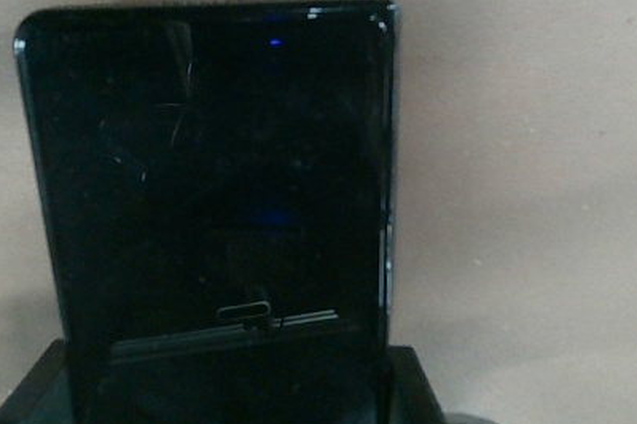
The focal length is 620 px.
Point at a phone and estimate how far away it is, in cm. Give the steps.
Location: (214, 141)
Opposite edges: (53, 260), (390, 260)
Apparent size = 390 - 53 = 337 px
Actual size ≈ 6.8 cm
Distance = focal length × actual size / apparent size = 620 × 6.8 / 337 = 12.5 cm
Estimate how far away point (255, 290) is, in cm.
12.5
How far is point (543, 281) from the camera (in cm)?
15.4
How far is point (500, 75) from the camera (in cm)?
13.7
